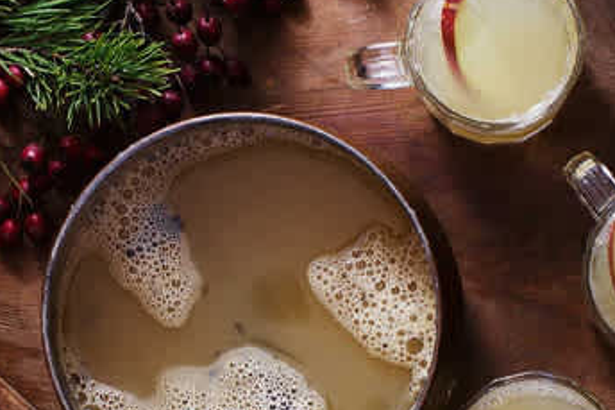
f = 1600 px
In this picture, how far from the camera is the pot rim? Report lengths in mm.
roughly 649 mm

i need the depth for the apple cider in pot at (245, 316)
Report lengths in mm.
roughly 668 mm

Let me know the depth of the surface at (381, 51). Report lengths in mm.
roughly 690 mm

depth from camera for the surface at (269, 172)
Report lengths in mm.
roughly 661 mm

